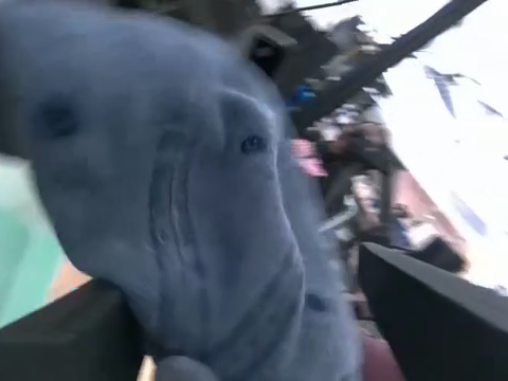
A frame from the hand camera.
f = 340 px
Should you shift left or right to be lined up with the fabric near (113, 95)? left
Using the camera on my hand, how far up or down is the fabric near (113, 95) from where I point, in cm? up 5.0
